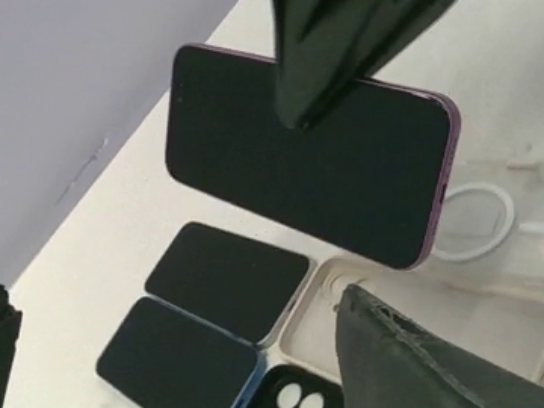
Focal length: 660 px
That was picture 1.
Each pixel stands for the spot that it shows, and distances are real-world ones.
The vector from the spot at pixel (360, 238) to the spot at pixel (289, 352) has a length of 14.9 centimeters.
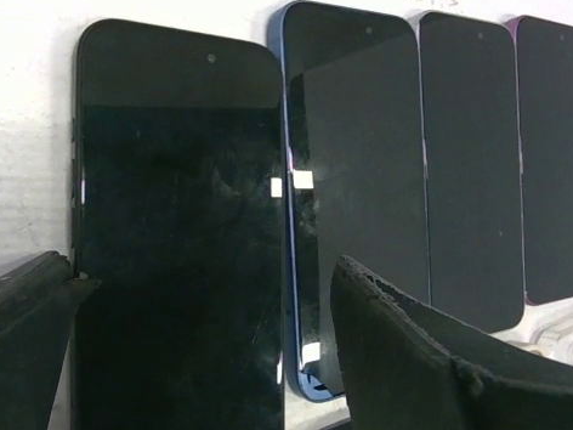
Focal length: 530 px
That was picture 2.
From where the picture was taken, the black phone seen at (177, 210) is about 16.1 centimeters away.
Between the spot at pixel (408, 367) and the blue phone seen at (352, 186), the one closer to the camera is the spot at pixel (408, 367).
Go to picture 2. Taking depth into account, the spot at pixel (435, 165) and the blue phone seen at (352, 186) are 4.9 centimeters apart.
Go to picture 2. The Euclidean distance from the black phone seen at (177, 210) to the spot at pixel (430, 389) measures 10.1 centimeters.
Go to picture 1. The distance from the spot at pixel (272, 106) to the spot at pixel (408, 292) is 15.0 centimeters.
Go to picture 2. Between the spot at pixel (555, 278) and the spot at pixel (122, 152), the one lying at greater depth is the spot at pixel (555, 278).
